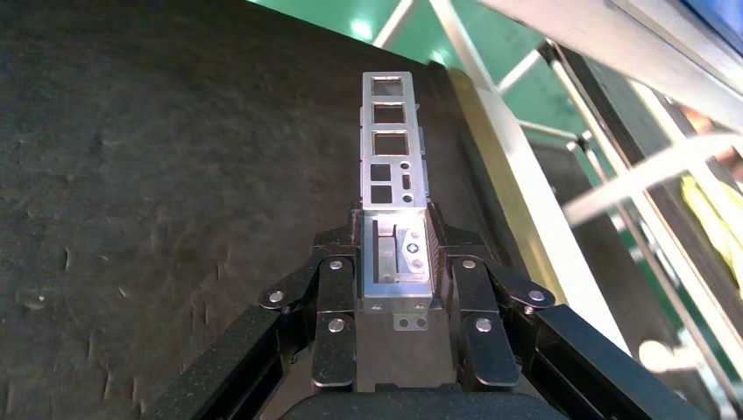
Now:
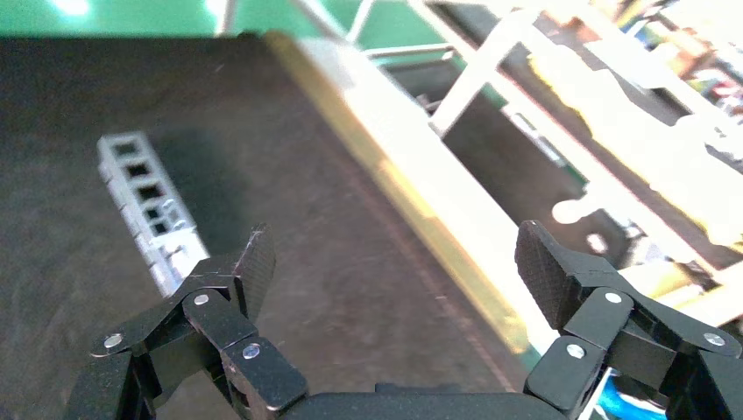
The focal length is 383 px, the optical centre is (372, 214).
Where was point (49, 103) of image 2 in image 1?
[256, 69]
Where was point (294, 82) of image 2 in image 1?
[466, 126]
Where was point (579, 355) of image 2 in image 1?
on the gripper
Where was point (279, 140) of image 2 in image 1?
[439, 179]
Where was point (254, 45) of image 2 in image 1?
[438, 77]
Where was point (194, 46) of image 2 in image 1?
[387, 60]
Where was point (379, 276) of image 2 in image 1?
hidden
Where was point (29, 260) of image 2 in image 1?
[190, 212]
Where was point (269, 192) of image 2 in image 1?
hidden
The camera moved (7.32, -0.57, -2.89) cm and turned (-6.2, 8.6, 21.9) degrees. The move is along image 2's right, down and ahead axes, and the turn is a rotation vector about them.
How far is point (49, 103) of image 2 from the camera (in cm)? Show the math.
Match in image 1: (256, 69)
Lens distortion: small
Without the rotation = (256, 69) rotated by (6.2, -8.6, -21.9) degrees = (123, 81)
Parallax in x = 123 - 49 = 74 px
Pixels from centre = 123 - 372 = -249 px
Depth = (focal length * move right - pixels from centre * move ahead) / parallax = (383 * 7.32 - (-249) * (-2.89)) / 74 = (2803.56 - 719.61) / 74 = 2083.95 / 74 = 28.2 cm
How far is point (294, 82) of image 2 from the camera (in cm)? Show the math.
Match in image 1: (466, 126)
Lens distortion: small
Without the rotation = (466, 126) rotated by (6.2, -8.6, -21.9) degrees = (363, 65)
Parallax in x = 363 - 294 = 69 px
Pixels from centre = 363 - 372 = -9 px
Depth = (focal length * move right - pixels from centre * move ahead) / parallax = (383 * 7.32 - (-9) * (-2.89)) / 69 = (2803.56 - 26.01) / 69 = 2777.55 / 69 = 40.3 cm
